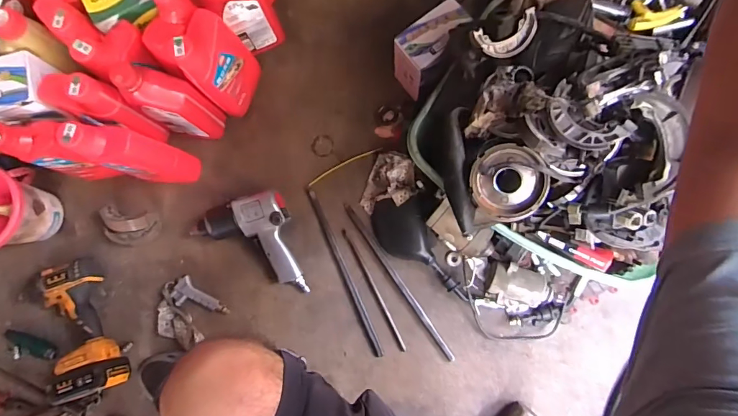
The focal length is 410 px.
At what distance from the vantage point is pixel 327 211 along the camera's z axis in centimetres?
81.8

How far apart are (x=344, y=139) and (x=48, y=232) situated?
0.615 m

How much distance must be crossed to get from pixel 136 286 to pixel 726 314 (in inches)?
35.16

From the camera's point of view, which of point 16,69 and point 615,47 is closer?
point 615,47

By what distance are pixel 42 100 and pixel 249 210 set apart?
1.226 ft

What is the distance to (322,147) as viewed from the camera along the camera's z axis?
0.837 meters

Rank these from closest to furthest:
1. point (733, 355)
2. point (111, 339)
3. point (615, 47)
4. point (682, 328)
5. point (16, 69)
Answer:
point (733, 355)
point (682, 328)
point (615, 47)
point (16, 69)
point (111, 339)

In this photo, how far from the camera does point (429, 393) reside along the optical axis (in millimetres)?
766

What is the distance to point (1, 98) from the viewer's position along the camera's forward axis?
0.661 meters

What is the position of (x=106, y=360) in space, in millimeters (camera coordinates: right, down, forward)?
(-468, 272, 738)

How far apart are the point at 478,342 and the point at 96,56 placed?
81.3cm

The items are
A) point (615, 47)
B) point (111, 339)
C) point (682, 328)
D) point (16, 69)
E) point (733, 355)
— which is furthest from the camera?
point (111, 339)

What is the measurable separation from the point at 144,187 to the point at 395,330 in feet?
1.892

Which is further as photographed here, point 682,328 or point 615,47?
point 615,47

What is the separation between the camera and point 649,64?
489 millimetres

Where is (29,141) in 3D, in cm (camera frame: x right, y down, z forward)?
(-54.4, -10.7, 66.5)

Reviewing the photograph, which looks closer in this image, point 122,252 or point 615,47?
point 615,47

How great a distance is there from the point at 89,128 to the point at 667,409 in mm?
744

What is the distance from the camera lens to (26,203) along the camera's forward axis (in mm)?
755

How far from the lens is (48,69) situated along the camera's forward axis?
71.0cm

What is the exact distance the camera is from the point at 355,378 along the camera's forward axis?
770 millimetres

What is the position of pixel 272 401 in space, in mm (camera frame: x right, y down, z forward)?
(-80, 159, 341)

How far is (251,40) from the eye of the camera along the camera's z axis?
32.22 inches
